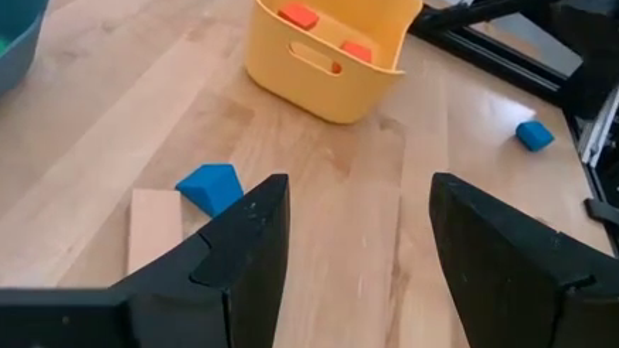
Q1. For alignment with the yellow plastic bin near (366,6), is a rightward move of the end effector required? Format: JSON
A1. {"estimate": true}

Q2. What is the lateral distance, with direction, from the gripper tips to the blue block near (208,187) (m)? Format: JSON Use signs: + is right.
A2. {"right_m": -0.078}

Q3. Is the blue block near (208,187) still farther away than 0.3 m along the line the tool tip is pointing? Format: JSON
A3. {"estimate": false}

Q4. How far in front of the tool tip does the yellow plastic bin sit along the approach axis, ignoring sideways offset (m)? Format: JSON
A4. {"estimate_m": 0.443}

